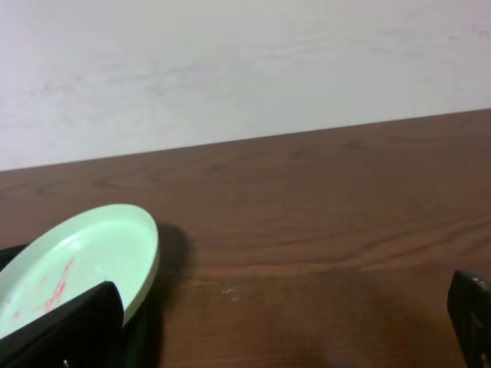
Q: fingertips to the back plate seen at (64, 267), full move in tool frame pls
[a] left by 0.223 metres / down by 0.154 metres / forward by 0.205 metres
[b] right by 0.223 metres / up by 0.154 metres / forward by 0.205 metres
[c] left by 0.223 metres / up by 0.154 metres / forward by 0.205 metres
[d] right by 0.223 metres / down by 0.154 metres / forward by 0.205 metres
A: a
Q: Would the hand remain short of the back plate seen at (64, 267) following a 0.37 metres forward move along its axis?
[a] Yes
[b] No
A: b
